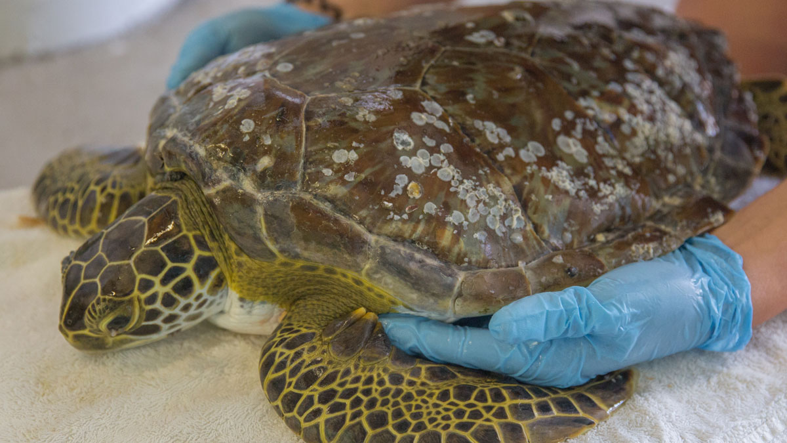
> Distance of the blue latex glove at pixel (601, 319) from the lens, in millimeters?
390
